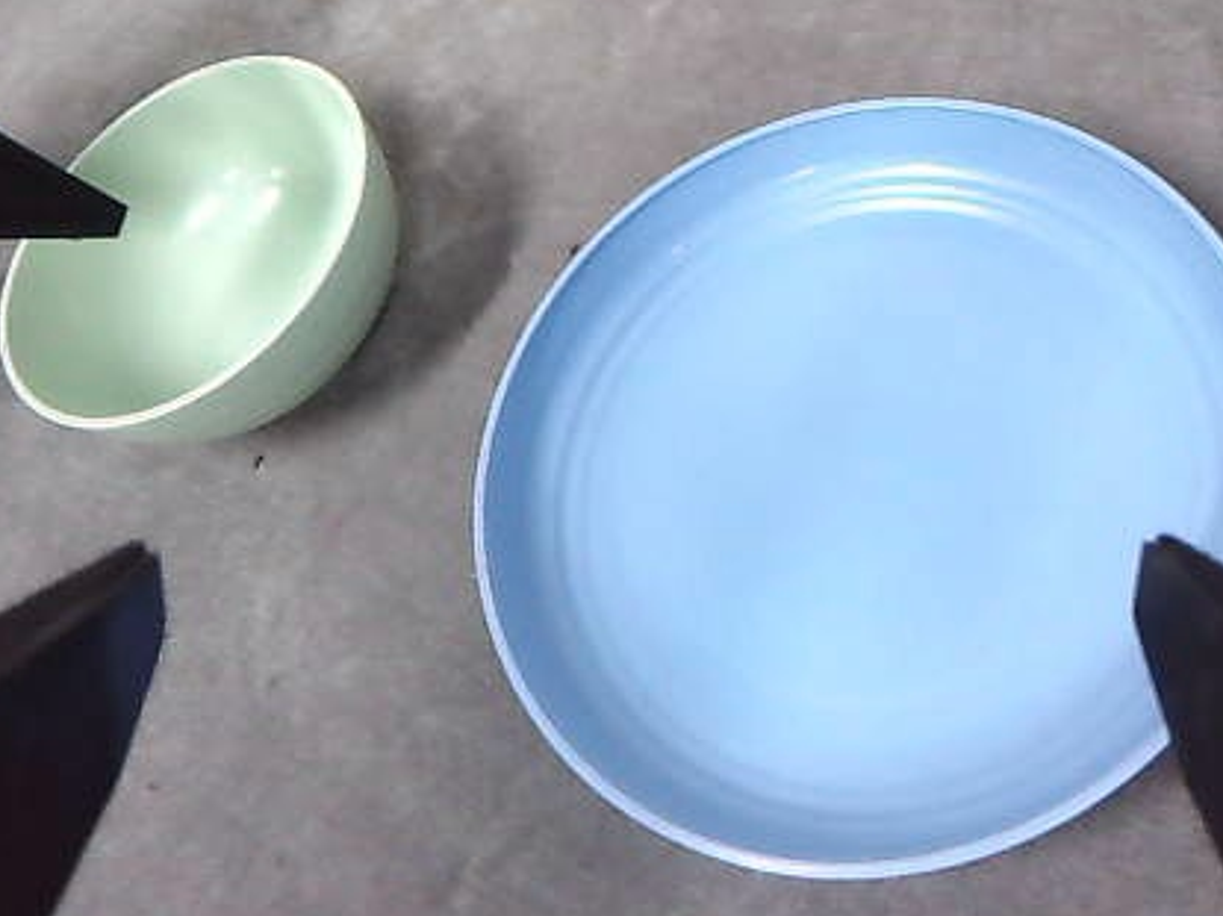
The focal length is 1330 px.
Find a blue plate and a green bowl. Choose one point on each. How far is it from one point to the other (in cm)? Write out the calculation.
Blue plate: pixel (850, 422), depth ≈ 34.5 cm
Green bowl: pixel (184, 328), depth ≈ 46.4 cm
Offset in the image plane ≈ 21.5 cm
Depth offset = 46.4 − 34.5 = 11.9 cm
Straight-line distance = √(offset in the image plane² + depth offset²) = √(21.5² + 11.9²) = 24.6 cm
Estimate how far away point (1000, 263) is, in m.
0.35
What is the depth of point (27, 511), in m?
0.45
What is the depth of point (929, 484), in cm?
32.8
